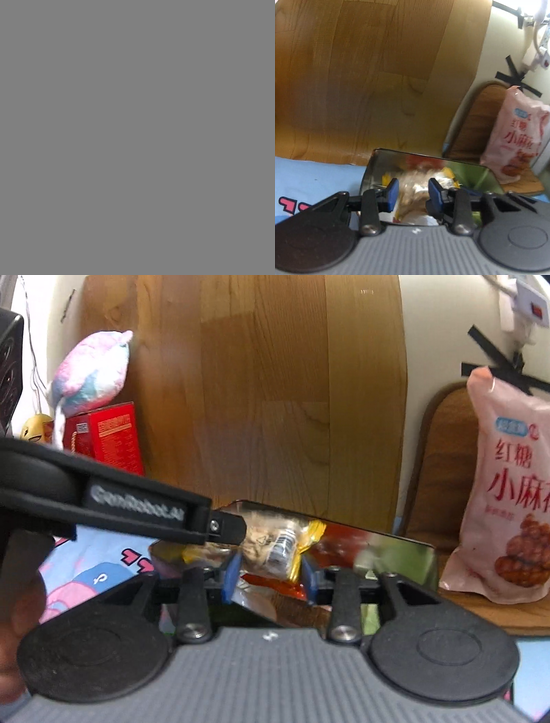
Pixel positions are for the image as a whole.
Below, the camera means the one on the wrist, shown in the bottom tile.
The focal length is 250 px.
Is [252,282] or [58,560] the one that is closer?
[252,282]

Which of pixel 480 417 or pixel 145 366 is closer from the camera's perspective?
pixel 480 417

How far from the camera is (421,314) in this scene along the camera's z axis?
0.659ft

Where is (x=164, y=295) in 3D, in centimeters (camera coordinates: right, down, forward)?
(-16.4, -31.5, 28.7)

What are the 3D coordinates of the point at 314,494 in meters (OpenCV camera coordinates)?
(0.063, -0.001, 0.343)

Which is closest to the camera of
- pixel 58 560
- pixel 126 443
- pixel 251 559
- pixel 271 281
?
pixel 251 559

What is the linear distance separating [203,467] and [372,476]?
0.811ft

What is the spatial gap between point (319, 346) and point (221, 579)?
26.4cm

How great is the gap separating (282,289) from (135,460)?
351 mm

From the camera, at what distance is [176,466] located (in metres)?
0.409

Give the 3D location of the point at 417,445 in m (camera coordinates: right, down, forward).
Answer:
(0.180, -0.059, 0.267)

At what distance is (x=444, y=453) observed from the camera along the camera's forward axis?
24.3 cm

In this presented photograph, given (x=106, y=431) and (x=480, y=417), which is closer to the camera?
(x=480, y=417)

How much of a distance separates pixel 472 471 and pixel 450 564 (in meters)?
0.109

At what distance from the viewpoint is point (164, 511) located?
78mm

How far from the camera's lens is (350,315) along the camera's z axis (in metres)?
0.220

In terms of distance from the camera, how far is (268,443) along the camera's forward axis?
1.087ft

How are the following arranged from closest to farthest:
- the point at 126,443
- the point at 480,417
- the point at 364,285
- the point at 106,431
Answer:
the point at 480,417 → the point at 364,285 → the point at 106,431 → the point at 126,443

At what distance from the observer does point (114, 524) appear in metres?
0.063

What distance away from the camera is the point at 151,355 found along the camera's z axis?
34.1 centimetres

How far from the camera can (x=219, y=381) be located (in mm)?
318

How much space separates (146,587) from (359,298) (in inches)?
12.30

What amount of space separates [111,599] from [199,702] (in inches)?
1.95
